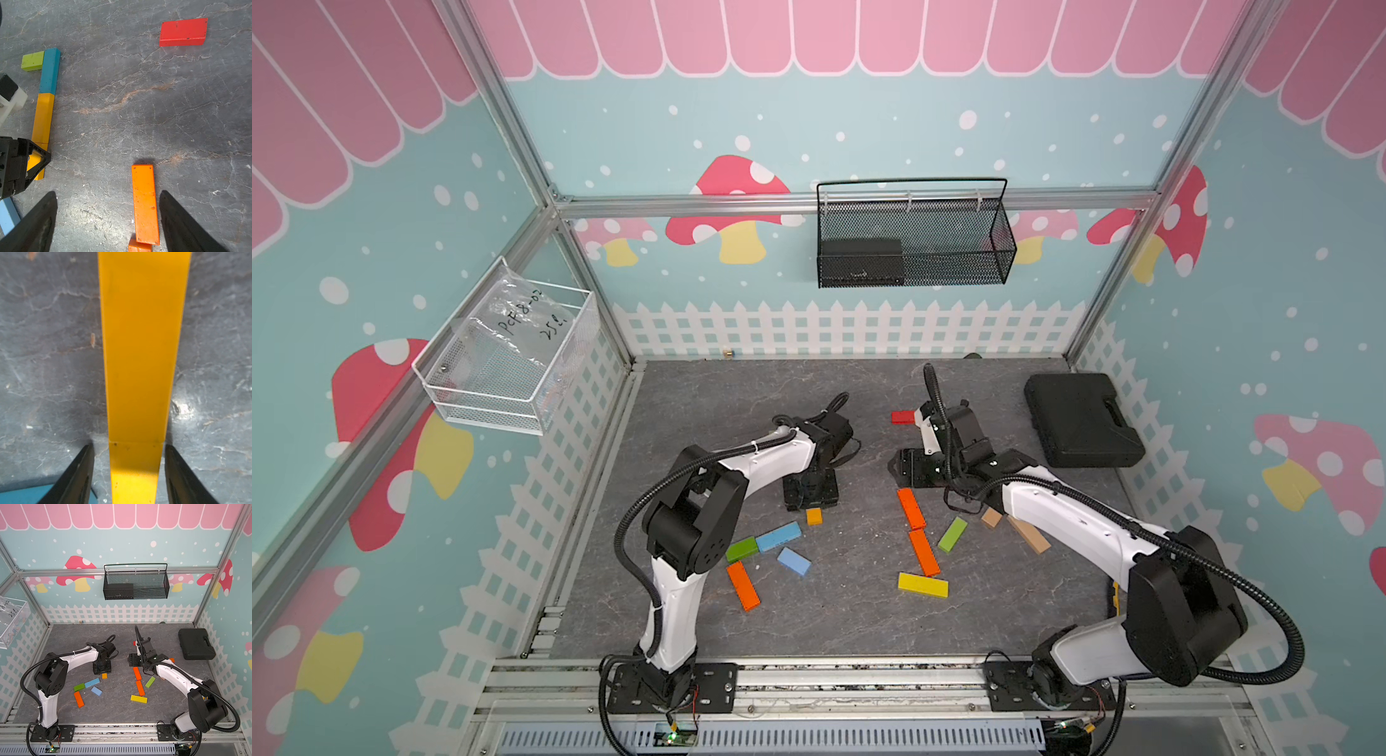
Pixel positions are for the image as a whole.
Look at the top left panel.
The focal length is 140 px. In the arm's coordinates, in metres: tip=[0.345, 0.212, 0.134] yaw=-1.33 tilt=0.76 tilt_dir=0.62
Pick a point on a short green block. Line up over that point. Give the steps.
Short green block: pixel (32, 61)
Where the gripper would land: (134, 179)
Gap right in the picture ≈ -0.209 m
Gap up in the picture ≈ 0.214 m
Picture right, in the arm's axes = (cos(yaw), sin(yaw)) = (cos(-1.33), sin(-1.33)) = (0.238, -0.971)
Picture up, in the arm's axes = (-sin(yaw), cos(yaw)) = (0.971, 0.238)
Move = gap right × picture right + gap up × picture up = -0.209 × (0.238, -0.971) + 0.214 × (0.971, 0.238) = (0.158, 0.254) m
New position = tip + move = (0.345, 0.212) + (0.158, 0.254) = (0.503, 0.466) m
Length of the move = √(0.158² + 0.254²) = 0.299 m
Lined up before the move (within 0.02 m)? 0.299 ≥ 0.02, so no
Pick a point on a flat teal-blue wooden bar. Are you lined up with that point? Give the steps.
Flat teal-blue wooden bar: pixel (49, 70)
Where the gripper would land: (134, 179)
Gap right in the picture ≈ -0.162 m
Gap up in the picture ≈ 0.185 m
Picture right, in the arm's axes = (cos(yaw), sin(yaw)) = (cos(-1.33), sin(-1.33)) = (0.238, -0.971)
Picture up, in the arm's axes = (-sin(yaw), cos(yaw)) = (0.971, 0.238)
Move = gap right × picture right + gap up × picture up = -0.162 × (0.238, -0.971) + 0.185 × (0.971, 0.238) = (0.141, 0.201) m
New position = tip + move = (0.345, 0.212) + (0.141, 0.201) = (0.486, 0.413) m
Length of the move = √(0.141² + 0.201²) = 0.246 m
Lined up (within 0.02 m)? 0.246 ≥ 0.02, so no
